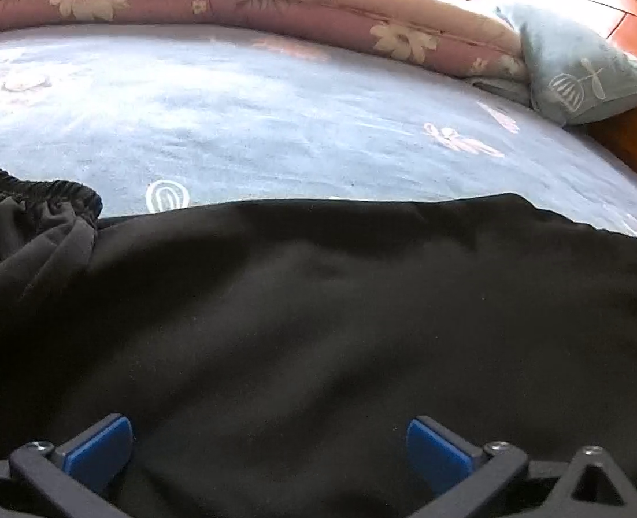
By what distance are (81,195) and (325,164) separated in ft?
0.611

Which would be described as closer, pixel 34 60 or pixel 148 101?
pixel 148 101

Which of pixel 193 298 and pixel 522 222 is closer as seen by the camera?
pixel 193 298

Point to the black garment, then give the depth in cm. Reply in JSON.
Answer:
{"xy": [276, 304], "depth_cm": 18.7}

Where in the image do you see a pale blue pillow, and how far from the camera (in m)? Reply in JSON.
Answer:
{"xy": [570, 67], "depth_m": 0.816}

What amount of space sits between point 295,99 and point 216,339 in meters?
0.350

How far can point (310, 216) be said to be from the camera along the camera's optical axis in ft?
0.757

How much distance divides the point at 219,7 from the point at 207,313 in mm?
924

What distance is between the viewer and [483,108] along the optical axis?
69.2 centimetres

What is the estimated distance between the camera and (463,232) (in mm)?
272

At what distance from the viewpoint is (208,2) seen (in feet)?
2.766

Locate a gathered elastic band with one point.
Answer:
[56,194]

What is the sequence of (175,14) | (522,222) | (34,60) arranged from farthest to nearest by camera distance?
(175,14), (34,60), (522,222)

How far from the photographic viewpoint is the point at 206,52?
589 millimetres

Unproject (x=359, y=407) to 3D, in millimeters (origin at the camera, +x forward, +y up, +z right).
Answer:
(160, -56, 16)

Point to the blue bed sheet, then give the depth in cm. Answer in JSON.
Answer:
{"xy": [160, 113], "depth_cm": 35.0}

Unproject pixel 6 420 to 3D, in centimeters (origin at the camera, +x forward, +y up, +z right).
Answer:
(11.6, -5.3, -11.0)

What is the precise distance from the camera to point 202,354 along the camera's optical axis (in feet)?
0.522

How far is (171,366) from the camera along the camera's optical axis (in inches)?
5.97

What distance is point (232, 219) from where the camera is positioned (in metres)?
0.209
